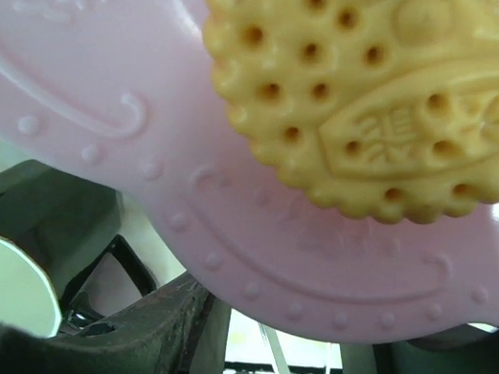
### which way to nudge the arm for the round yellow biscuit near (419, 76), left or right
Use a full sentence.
To bring the tool in line with the round yellow biscuit near (419, 76), nudge it right.

